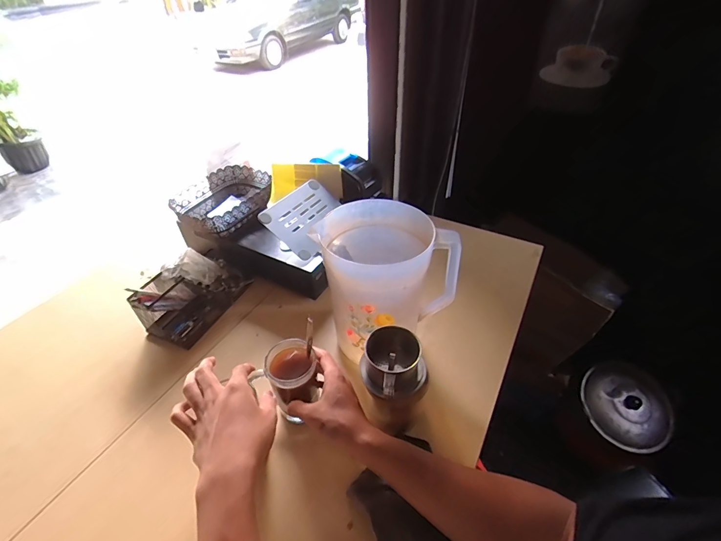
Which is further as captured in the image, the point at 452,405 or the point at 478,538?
the point at 452,405

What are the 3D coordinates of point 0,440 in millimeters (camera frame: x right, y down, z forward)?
(-576, 271, 571)

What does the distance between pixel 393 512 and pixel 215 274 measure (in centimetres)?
52.5

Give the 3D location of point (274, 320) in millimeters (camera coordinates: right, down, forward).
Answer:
(-171, 98, 708)

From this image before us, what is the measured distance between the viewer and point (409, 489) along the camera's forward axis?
41.6 cm

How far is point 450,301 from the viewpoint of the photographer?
56.8 centimetres

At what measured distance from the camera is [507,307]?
0.73 metres

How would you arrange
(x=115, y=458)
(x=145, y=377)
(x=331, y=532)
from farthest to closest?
(x=145, y=377)
(x=115, y=458)
(x=331, y=532)

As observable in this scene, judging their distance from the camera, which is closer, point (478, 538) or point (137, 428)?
point (478, 538)

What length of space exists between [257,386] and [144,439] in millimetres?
201

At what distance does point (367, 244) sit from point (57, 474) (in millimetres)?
563

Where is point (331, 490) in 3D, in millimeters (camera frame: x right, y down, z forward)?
(-39, 296, 479)

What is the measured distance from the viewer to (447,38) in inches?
31.02

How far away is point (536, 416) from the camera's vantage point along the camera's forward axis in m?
1.35

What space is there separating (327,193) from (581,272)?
105.7 cm

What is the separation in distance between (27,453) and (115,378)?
0.14 meters

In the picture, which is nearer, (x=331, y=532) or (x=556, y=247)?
(x=331, y=532)

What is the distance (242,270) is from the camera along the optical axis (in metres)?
0.77

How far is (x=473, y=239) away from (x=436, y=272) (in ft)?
0.72

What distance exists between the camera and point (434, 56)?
822mm

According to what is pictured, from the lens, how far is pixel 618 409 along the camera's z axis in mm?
1285

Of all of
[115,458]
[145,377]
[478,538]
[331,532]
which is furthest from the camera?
[145,377]

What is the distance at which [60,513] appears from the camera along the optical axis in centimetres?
46.2
